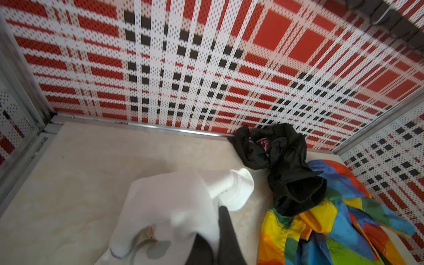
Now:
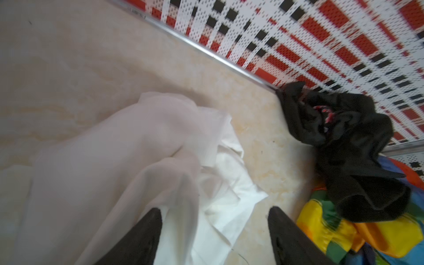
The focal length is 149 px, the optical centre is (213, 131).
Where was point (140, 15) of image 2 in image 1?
[124, 123]
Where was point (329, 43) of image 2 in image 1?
[246, 102]
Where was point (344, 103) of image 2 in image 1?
[277, 132]
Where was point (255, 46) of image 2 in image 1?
[203, 116]
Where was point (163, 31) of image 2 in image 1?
[140, 129]
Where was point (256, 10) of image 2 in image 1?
[195, 100]
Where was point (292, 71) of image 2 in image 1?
[235, 121]
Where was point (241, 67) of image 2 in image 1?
[200, 129]
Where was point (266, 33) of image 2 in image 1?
[207, 108]
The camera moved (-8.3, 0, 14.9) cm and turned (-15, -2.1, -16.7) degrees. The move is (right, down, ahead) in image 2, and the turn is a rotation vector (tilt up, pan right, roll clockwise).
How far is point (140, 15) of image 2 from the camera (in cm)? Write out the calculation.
Same point in image 1: (124, 123)
Lens distortion: small, but non-square pixels can throw off triangulation
Depth ~ 29.3 cm
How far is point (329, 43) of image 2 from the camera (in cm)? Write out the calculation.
Same point in image 1: (246, 102)
Lens distortion: small, but non-square pixels can throw off triangulation
Depth ~ 33.4 cm
